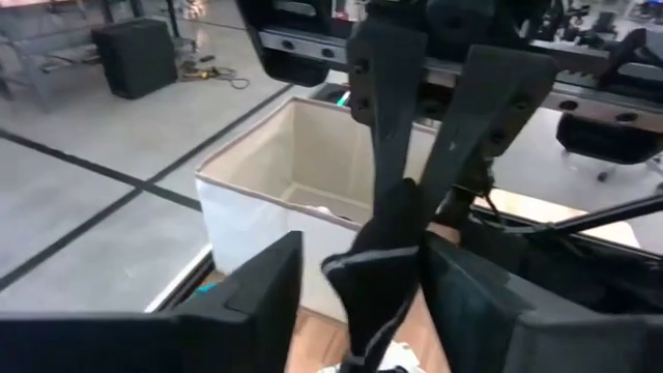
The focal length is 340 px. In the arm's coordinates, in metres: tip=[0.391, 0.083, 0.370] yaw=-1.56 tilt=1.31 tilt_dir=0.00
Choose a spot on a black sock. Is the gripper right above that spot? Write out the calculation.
Black sock: at (388, 258)
Where the gripper would land: (364, 248)
Offset right in the picture ≈ 0.007 m
Offset up in the picture ≈ -0.006 m
Picture right, in the arm's axes = (cos(yaw), sin(yaw)) = (cos(-1.56), sin(-1.56)) = (0.011, -1.000)
Picture up, in the arm's axes = (-sin(yaw), cos(yaw)) = (1.000, 0.011)
Move = offset right × picture right + offset up × picture up = 0.007 × (0.011, -1.000) + (-0.006) × (1.000, 0.011) = (-0.006, -0.007) m
Target = tip + move = (0.391, 0.083) + (-0.006, -0.007) = (0.385, 0.076) m
Length of the move = √((-0.006)² + (-0.007)²) = 0.009 m
Lined up (within 0.02 m)? 0.009 < 0.02, so yes
